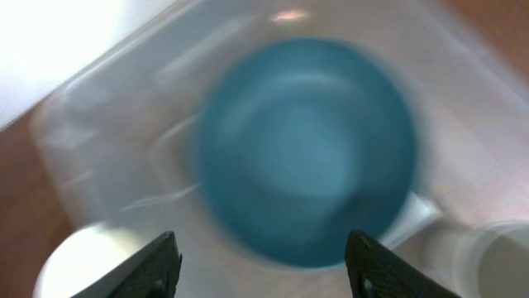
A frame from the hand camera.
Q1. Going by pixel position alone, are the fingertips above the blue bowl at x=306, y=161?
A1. no

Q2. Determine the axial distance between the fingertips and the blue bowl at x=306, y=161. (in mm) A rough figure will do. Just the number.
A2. 164

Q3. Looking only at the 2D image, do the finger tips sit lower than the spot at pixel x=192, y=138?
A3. yes

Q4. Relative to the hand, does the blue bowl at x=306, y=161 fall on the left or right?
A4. right

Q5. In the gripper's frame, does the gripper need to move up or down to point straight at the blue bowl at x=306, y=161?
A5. down

